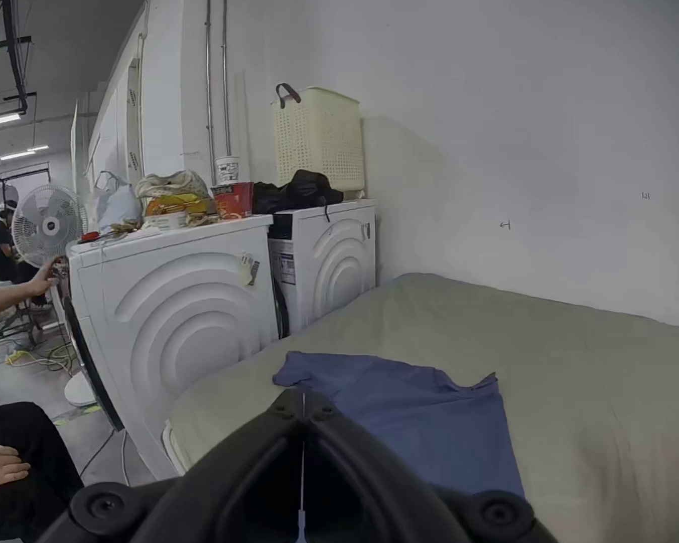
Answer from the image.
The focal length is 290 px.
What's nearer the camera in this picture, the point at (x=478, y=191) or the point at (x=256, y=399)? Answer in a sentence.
That's the point at (x=256, y=399).

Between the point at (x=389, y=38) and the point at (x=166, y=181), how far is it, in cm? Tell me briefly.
~126.9 centimetres

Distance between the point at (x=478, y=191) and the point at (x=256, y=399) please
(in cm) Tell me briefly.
Around 115.4 centimetres, point to point.

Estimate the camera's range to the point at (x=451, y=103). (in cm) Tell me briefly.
Approximately 107.9 centimetres.

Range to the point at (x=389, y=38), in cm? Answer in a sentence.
It's roughly 112.2 centimetres from the lens.

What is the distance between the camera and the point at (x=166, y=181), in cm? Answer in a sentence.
It's roughly 92.0 centimetres from the lens.

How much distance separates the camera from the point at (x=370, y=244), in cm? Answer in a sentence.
It's 132.2 centimetres away.

